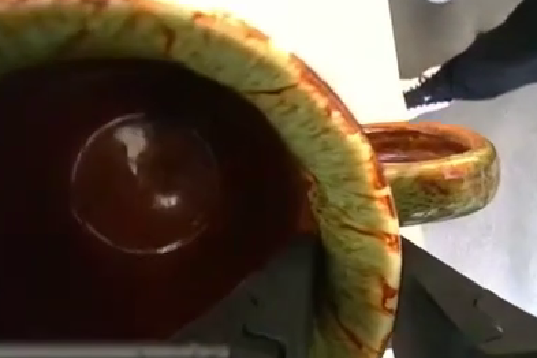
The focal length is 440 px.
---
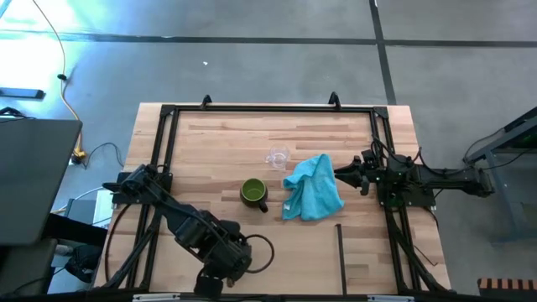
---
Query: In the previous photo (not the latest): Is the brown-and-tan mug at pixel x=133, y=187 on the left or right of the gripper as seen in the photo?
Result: left
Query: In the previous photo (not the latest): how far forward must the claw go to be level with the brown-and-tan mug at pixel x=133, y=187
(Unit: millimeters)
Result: 38
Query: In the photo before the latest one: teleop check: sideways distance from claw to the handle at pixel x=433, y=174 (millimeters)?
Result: right by 17
